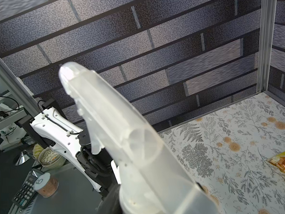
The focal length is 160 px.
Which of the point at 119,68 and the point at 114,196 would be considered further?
the point at 119,68

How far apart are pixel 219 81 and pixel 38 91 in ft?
2.622

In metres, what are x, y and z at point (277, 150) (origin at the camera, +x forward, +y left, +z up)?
(0.533, -0.480, -0.142)

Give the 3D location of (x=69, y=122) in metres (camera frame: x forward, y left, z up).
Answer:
(0.406, 0.175, -0.034)

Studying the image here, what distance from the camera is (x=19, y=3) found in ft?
1.705

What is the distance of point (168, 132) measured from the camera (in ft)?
2.556

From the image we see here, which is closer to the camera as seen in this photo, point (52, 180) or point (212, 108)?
point (52, 180)

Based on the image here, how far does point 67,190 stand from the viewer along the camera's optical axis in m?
0.744

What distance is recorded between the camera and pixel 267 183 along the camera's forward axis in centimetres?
47.5

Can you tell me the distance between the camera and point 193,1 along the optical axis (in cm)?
56.0

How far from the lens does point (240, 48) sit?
679 mm

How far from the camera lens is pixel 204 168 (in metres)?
0.584

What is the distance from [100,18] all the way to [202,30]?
0.395 m

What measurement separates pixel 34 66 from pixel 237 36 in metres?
0.823

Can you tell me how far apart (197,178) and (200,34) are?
0.520 meters

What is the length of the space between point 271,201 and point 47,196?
854 mm

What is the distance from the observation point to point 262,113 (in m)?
0.661

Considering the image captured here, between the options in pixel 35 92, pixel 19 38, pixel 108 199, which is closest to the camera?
pixel 108 199

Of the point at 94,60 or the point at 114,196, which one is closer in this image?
the point at 114,196

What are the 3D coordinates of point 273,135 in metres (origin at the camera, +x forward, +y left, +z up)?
(0.575, -0.503, -0.100)

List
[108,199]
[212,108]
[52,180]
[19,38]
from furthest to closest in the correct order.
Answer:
[212,108] > [52,180] > [19,38] > [108,199]

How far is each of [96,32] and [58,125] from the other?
34.2cm

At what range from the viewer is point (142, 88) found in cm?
72.2
